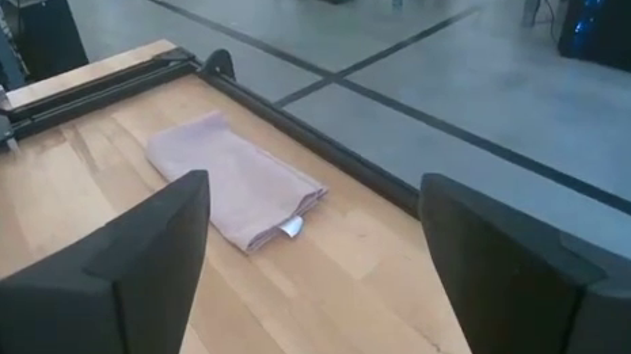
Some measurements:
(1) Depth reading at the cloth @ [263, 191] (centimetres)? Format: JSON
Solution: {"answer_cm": 49.0}
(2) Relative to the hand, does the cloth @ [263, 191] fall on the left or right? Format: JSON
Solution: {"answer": "left"}
